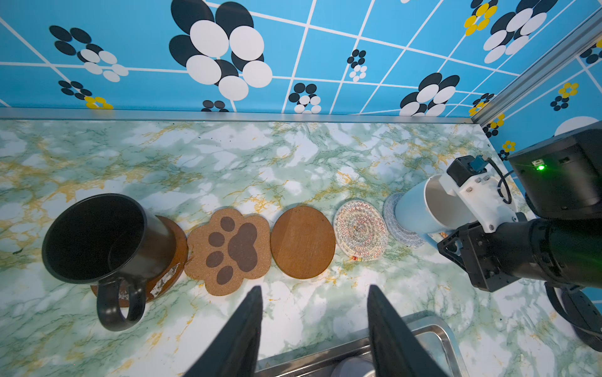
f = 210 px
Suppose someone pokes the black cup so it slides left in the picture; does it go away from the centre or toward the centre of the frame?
away from the centre
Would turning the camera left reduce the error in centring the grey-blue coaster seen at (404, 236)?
no
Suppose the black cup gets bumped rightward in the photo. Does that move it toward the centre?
yes
